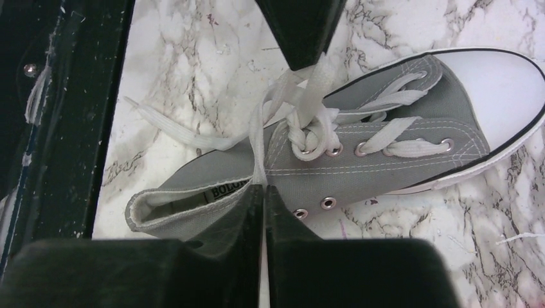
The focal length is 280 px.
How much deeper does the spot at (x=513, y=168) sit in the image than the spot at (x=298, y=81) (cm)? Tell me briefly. The spot at (x=513, y=168) is farther by 6.8 cm.
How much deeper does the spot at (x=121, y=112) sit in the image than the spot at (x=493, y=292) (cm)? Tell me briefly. The spot at (x=121, y=112) is farther by 5.6 cm.
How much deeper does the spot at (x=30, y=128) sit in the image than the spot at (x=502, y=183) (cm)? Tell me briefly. The spot at (x=30, y=128) is farther by 4.7 cm.
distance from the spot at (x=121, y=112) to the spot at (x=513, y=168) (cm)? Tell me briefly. That's roughly 29.9 cm.
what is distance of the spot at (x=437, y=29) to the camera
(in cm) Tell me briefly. 21.7 cm, roughly.
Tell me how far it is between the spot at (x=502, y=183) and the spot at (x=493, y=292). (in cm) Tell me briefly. Close to 7.1 cm.
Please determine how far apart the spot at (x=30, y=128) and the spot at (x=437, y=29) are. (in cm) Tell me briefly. My estimate is 34.5 cm.
